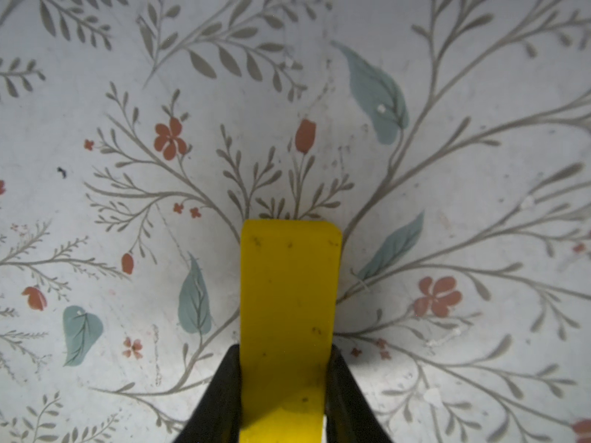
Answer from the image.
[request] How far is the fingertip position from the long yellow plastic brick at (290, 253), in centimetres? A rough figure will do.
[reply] 5cm
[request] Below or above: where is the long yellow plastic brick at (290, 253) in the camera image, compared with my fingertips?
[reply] above
